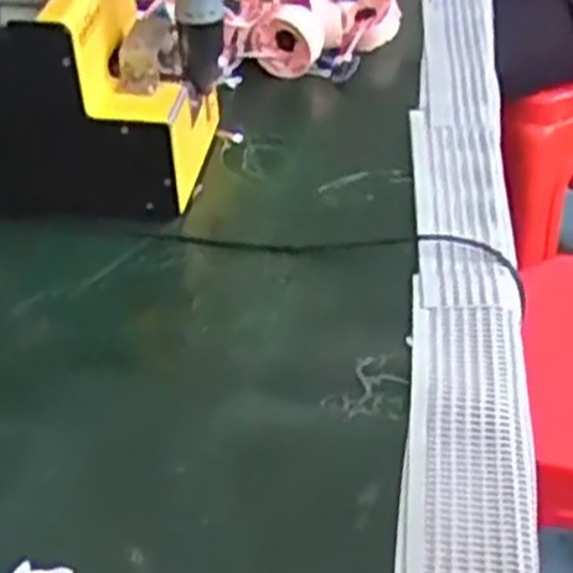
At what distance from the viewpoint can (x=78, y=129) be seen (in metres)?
0.643

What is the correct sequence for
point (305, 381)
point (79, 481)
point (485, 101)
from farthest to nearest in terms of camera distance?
point (485, 101) > point (305, 381) > point (79, 481)

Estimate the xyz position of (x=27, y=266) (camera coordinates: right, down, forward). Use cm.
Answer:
(-17.6, -1.4, 66.0)

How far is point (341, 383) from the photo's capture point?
1.800 ft

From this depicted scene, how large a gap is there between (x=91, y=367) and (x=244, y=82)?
0.321 m

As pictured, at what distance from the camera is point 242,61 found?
0.819m

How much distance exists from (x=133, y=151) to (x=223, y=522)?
0.888 feet

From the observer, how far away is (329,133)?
0.811 meters

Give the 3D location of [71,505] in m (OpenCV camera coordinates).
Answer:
(-0.112, 0.114, 0.496)

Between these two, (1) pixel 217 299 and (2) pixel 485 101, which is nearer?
(1) pixel 217 299

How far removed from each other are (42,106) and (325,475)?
1.033 ft

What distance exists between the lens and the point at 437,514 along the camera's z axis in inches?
20.16

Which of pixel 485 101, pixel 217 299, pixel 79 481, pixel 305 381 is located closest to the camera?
pixel 79 481

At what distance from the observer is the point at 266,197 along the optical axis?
2.300 feet

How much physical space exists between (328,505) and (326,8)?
1.540 feet

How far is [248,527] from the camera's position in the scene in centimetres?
48.3

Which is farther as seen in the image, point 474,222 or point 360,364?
point 474,222

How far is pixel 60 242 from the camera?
2.258 feet

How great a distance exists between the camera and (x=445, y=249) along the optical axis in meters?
0.613

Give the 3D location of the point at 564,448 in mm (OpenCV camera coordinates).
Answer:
(349, 203, 1221)

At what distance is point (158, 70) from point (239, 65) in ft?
0.549

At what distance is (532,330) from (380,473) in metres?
0.624

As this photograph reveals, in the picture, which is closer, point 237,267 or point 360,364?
point 360,364
